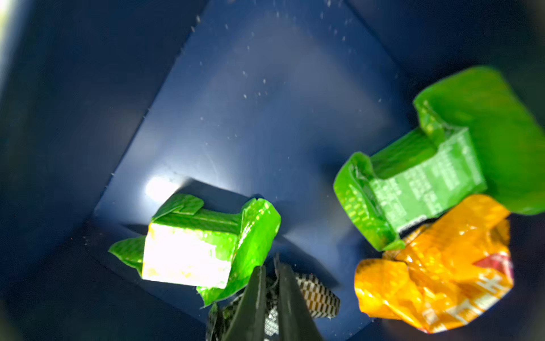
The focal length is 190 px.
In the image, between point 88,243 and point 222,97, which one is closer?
point 222,97

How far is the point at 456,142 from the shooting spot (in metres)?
0.074

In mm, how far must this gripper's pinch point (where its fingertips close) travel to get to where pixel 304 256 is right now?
31

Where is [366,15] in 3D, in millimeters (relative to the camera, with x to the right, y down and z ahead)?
(37, -55, 74)

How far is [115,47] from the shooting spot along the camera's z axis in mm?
51

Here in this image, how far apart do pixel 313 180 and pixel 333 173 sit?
11 mm

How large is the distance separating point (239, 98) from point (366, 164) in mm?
61

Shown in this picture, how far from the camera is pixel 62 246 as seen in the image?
0.318 ft

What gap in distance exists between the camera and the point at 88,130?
0.062m

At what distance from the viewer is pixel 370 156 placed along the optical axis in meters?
0.097

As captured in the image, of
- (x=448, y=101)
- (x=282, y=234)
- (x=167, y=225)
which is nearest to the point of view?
(x=448, y=101)

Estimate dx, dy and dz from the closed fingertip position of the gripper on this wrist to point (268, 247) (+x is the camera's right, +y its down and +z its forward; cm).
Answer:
(-0.1, -0.9, 1.1)

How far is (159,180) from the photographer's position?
101mm

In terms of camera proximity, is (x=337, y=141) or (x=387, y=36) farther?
(x=337, y=141)

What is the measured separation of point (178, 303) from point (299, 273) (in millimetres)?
84

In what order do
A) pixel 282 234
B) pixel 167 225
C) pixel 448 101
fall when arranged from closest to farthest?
1. pixel 448 101
2. pixel 167 225
3. pixel 282 234

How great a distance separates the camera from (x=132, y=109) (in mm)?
78

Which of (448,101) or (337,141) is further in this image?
(337,141)

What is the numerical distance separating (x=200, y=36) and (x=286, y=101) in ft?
0.145

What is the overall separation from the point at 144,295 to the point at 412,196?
0.162 m

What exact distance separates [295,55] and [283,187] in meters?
0.059

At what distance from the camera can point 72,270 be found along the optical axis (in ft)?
0.345

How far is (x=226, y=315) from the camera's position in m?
0.107

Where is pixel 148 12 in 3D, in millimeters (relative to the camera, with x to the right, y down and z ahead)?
(-34, -40, 53)

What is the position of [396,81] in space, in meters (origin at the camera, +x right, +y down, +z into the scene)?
(0.058, -0.036, 0.086)

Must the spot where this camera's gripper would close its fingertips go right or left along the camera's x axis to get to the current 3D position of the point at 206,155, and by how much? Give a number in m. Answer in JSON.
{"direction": "left", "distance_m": 0.033}

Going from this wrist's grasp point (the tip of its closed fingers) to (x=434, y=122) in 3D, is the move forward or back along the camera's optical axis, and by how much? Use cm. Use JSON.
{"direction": "back", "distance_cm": 1.9}
